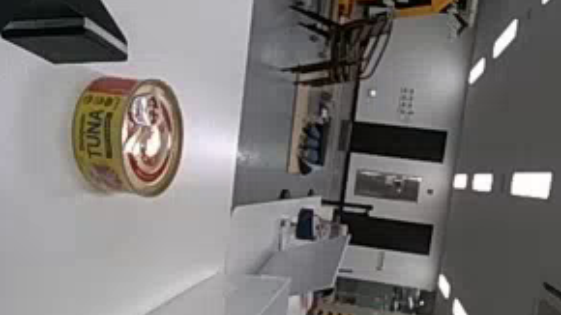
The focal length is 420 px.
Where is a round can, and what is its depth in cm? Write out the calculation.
Location: (126, 130)
Edge pixels: (128, 80), (128, 192)
Size in the image = 192 - 80 = 112 px
Actual size ≈ 6.9 cm
Depth = focal length · actual size / size in the image = 420 · 6.9 / 112 = 25.9 cm
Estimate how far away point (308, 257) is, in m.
1.117
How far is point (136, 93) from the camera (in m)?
0.250
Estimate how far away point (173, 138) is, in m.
0.301
